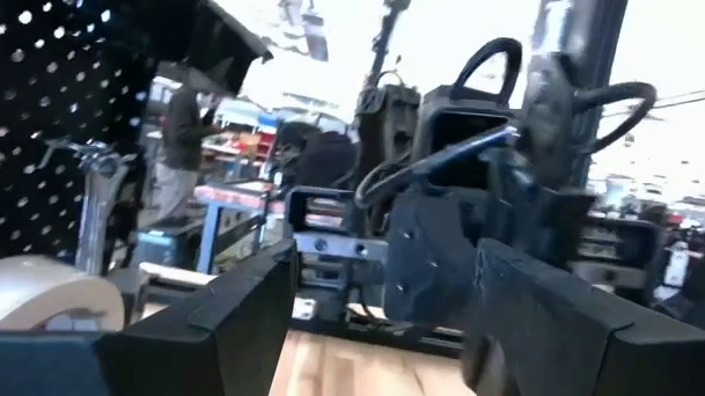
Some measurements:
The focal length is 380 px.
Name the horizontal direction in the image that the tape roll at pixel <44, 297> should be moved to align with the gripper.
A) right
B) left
A) right
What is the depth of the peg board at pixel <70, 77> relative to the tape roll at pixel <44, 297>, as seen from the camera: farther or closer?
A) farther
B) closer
A) farther
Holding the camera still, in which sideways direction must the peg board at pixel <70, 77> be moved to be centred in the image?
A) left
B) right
B) right
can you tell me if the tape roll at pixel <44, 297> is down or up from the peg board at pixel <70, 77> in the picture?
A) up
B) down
B) down
